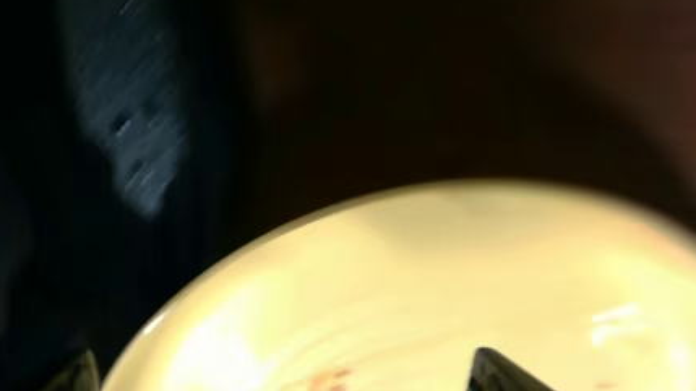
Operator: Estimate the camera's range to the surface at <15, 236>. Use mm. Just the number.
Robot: 147
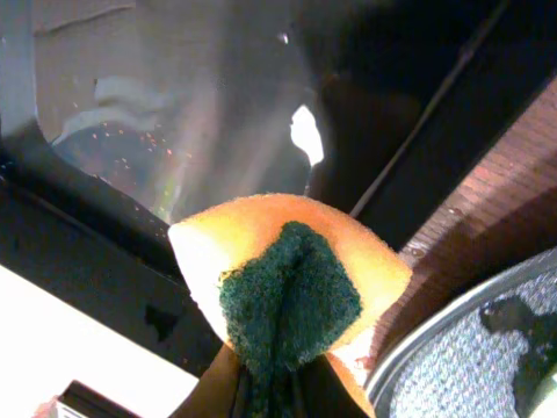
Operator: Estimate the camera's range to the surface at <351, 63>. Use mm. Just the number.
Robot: 111
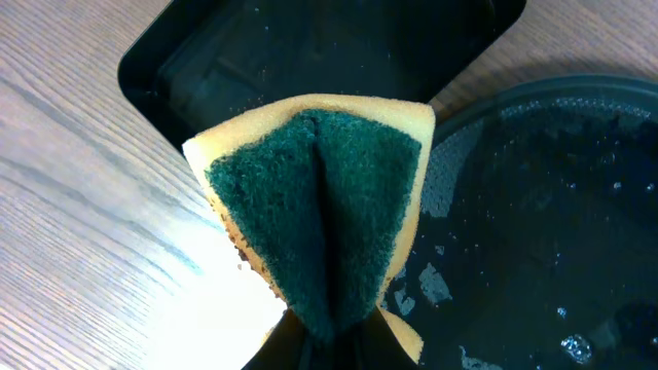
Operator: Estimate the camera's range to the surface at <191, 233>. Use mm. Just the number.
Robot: 314
